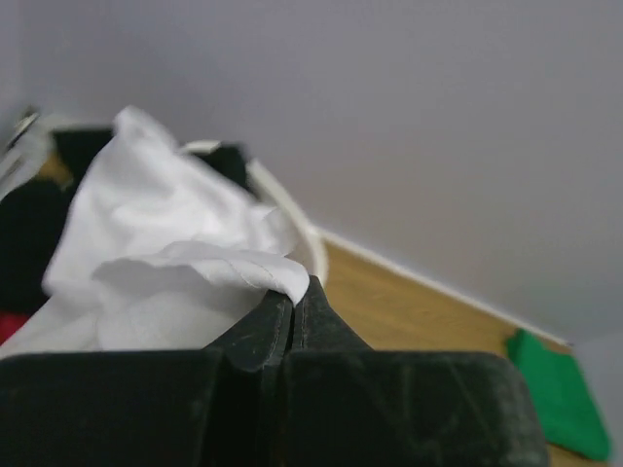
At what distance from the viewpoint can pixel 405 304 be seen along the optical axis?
74.2cm

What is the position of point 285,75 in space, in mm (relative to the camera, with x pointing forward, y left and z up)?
(404, 30, 174)

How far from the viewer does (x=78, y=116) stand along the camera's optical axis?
17.60 inches

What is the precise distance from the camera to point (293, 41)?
1.231ft

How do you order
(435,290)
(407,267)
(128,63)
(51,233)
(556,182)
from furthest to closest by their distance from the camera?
(435,290) > (407,267) > (556,182) > (128,63) > (51,233)

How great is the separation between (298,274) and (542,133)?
1.490 feet

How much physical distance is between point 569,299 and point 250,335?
883 mm

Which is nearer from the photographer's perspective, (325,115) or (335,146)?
(325,115)

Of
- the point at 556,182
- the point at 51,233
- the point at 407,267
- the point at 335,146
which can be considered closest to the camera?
the point at 51,233

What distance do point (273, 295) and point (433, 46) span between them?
0.360 m

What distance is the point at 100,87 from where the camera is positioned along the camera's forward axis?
0.417m

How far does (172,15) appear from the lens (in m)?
0.356

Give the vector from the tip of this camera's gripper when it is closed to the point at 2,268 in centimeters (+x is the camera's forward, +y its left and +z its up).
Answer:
(16.2, 25.2, -0.8)

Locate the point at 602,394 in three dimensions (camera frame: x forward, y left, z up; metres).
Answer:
(0.825, -0.630, -0.341)

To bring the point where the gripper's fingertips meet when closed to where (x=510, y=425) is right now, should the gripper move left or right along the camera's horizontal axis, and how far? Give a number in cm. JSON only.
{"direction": "right", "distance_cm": 2.1}

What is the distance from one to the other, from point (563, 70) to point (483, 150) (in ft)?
0.387

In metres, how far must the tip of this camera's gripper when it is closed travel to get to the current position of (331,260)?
0.540

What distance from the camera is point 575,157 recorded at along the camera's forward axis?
486mm

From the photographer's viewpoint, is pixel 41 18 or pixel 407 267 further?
pixel 407 267

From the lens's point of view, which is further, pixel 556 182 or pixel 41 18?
pixel 556 182

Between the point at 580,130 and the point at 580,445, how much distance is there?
629mm

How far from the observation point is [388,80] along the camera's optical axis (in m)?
0.408

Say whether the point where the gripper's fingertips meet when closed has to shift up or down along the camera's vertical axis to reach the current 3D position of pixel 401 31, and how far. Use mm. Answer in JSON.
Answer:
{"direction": "up", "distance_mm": 217}

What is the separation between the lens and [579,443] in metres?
0.731

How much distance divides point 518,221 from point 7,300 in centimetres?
64.1

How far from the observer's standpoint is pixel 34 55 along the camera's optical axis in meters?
0.389

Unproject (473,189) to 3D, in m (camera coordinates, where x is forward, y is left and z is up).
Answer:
(0.537, -0.226, 0.071)
